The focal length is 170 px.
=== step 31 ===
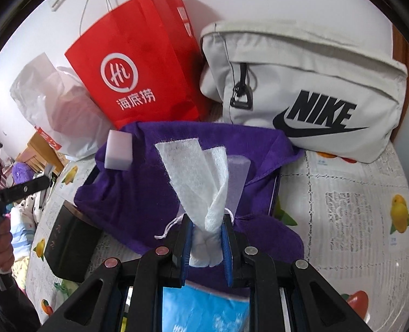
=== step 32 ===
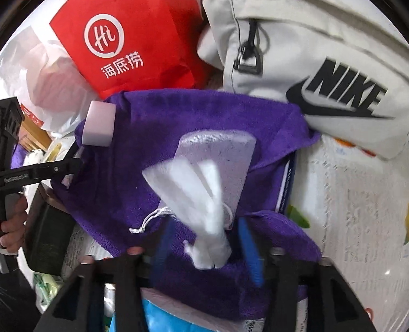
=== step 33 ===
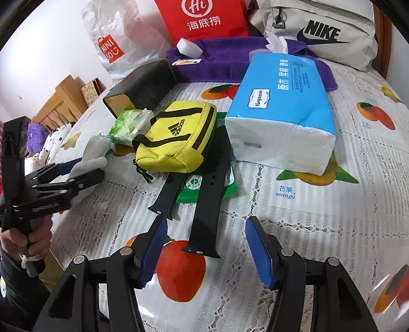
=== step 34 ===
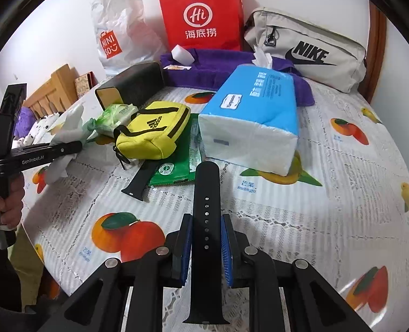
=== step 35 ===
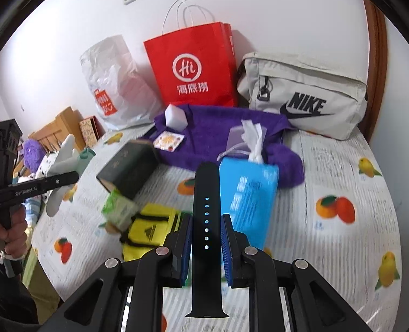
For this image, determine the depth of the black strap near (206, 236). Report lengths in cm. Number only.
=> 10.5
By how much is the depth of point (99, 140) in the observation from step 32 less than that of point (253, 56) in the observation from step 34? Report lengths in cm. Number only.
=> 14.5
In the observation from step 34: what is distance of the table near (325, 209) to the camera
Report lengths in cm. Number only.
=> 12.4
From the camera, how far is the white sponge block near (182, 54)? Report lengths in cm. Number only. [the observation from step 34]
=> 35.3
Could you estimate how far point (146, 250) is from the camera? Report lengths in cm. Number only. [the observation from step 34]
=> 12.0
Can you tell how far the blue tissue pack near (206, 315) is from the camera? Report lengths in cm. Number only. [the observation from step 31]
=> 8.7
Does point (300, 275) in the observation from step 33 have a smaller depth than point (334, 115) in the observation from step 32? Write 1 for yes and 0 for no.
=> 1
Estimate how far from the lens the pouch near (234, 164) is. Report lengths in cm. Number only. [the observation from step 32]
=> 15.6
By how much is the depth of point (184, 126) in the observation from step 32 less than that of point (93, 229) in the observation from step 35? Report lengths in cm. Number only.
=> 5.0
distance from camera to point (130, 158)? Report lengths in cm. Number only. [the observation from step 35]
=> 30.0
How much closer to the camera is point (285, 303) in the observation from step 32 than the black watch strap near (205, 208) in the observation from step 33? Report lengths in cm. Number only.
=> 9.3
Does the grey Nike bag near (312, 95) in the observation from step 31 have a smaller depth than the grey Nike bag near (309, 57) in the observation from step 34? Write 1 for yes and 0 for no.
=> 1
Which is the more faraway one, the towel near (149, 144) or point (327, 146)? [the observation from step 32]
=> towel near (149, 144)
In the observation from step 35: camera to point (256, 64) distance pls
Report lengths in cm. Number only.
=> 34.1
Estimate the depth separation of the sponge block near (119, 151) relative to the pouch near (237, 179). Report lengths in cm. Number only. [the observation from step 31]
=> 7.0
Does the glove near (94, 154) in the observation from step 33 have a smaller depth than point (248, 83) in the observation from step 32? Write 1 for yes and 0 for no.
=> 0
